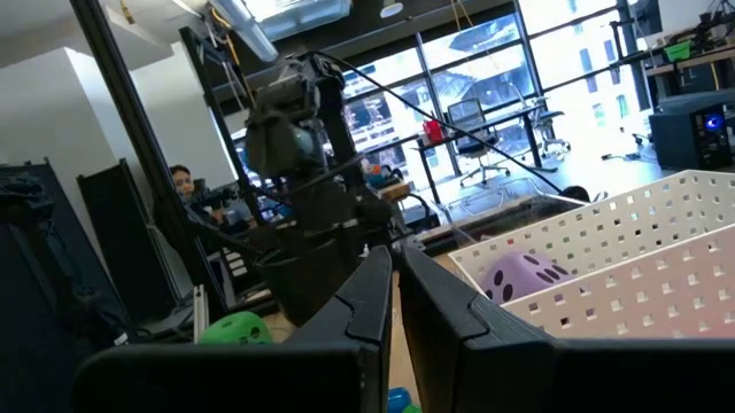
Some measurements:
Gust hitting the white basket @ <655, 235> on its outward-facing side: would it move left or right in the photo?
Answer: Left.
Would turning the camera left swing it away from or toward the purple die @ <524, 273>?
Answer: Away from.
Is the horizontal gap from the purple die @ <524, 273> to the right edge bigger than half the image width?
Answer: No.
